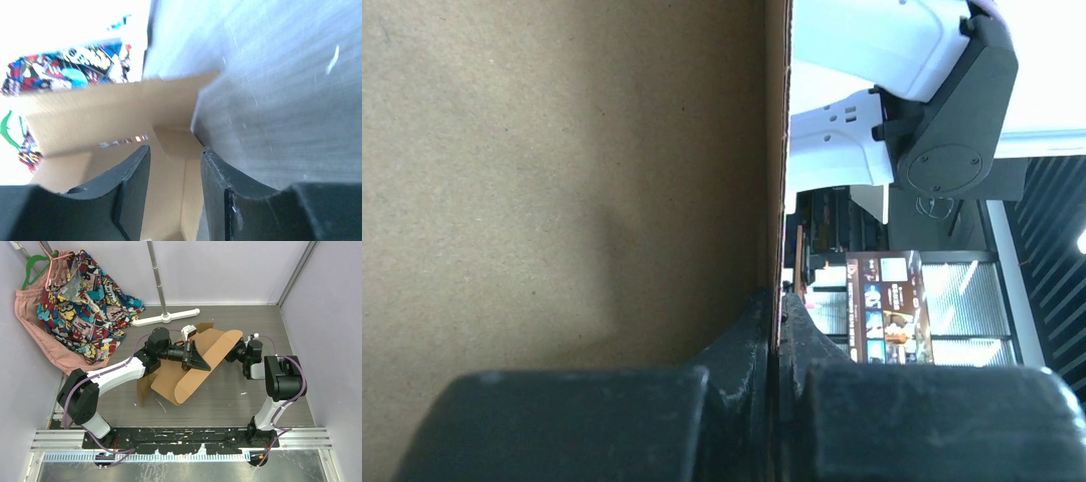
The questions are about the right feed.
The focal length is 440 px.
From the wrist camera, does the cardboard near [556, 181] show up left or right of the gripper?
left
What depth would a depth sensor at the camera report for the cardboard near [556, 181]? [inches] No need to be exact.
5 inches
